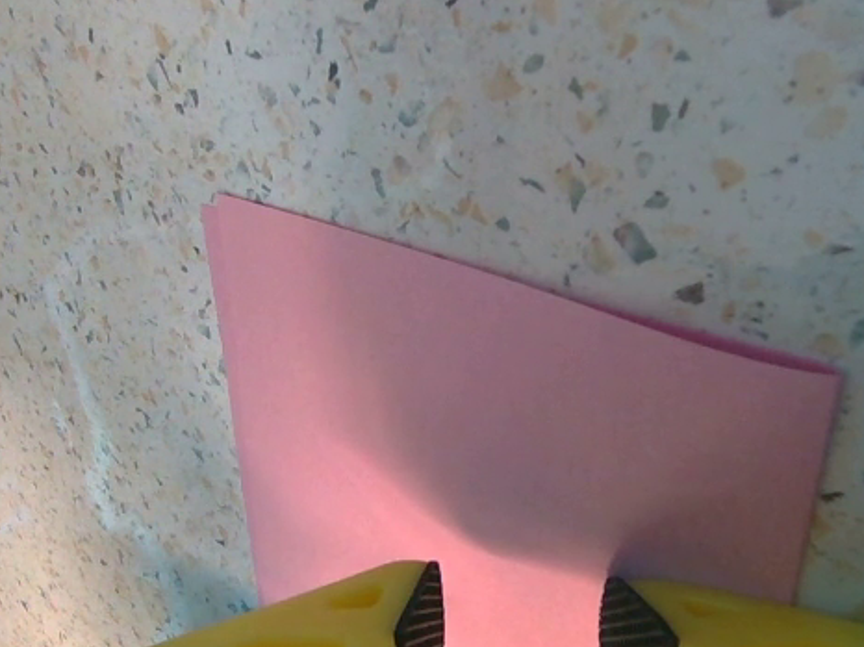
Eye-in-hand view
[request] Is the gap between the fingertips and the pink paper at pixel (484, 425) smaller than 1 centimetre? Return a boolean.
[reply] false
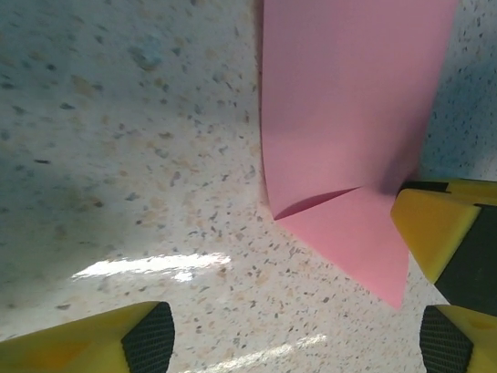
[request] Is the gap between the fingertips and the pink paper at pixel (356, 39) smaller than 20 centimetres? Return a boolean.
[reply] true
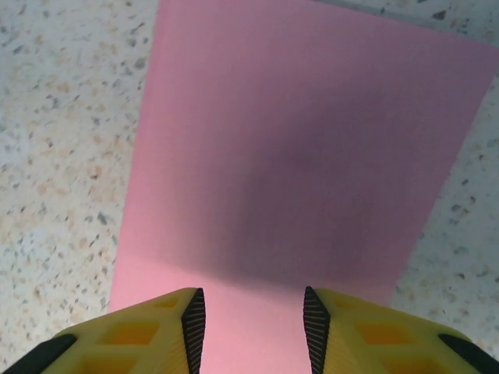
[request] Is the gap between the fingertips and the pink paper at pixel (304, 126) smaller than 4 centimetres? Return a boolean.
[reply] false
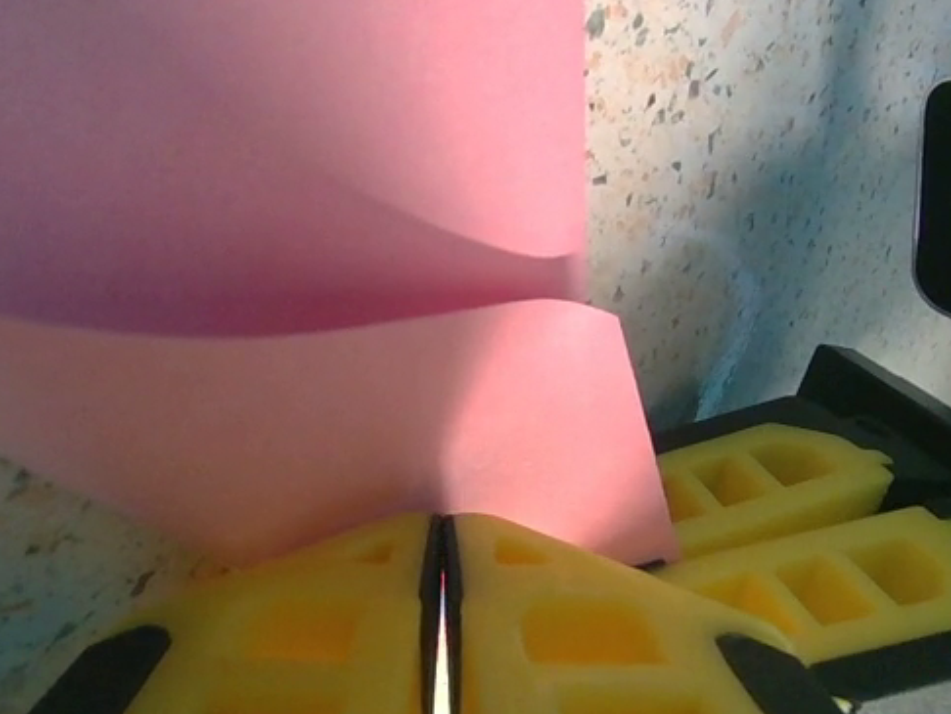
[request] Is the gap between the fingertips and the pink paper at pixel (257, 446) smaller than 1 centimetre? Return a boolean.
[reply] false
